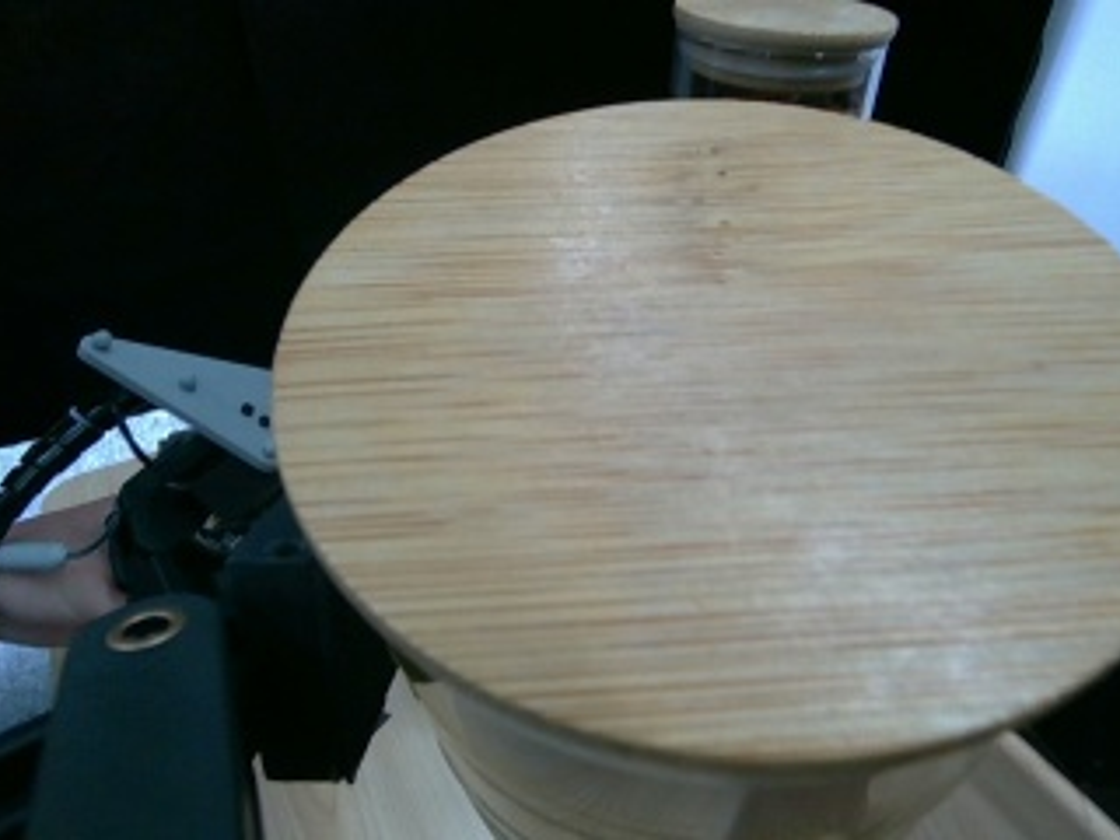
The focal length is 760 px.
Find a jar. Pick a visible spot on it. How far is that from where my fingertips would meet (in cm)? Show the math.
Where the fingertips would meet: at (674, 477), depth ≈ 11.2 cm
Jar: at (768, 50), depth ≈ 21.3 cm
Forward = object depth − fingertip depth = 21.3 − 11.2 = 10.1 cm
Right of the fingertips ≈ 3.5 cm
Down from the fingertips ≈ -11.3 cm
Distance = √(forward² + right² + down²) = √(10.1² + 3.5² + (-11.3)²) = 15.6 cm
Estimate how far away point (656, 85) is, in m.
1.419
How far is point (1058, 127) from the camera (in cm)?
157.3
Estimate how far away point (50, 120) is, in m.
0.963
